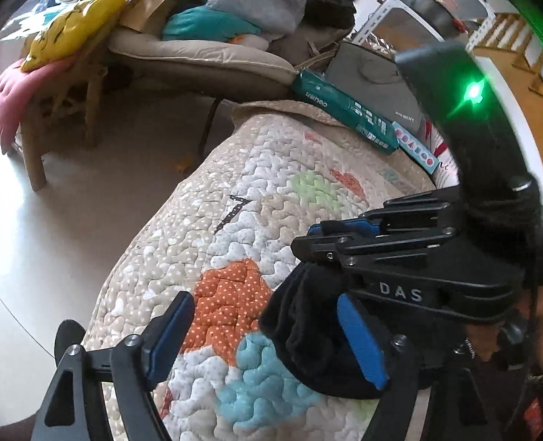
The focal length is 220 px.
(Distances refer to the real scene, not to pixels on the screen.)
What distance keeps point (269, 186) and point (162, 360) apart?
24.5 cm

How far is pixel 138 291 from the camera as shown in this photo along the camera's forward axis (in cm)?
15.8

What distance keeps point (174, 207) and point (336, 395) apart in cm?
26.3

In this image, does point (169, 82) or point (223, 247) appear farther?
point (169, 82)

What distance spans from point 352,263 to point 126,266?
19.6 cm

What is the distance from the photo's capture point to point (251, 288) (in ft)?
0.619

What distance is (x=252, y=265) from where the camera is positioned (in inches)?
7.95

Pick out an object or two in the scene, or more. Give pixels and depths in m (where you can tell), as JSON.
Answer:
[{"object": "grey box", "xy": [374, 84], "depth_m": 0.646}, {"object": "pants", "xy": [305, 338]}, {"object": "quilt", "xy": [268, 193], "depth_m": 0.278}]

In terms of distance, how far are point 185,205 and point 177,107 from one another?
992 millimetres

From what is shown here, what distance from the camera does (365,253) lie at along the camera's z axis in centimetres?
10.5

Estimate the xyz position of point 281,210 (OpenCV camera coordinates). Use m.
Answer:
(0.012, -0.011, 0.266)

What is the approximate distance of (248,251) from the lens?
0.212 metres

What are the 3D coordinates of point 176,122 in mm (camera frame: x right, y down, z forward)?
(-424, -446, 878)

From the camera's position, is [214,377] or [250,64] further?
[250,64]

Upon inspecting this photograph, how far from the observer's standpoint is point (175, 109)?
37.19 inches

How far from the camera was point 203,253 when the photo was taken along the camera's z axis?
19.7 centimetres

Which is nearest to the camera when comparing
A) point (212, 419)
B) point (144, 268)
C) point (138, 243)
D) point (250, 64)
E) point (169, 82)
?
point (212, 419)

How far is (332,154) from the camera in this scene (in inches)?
17.67
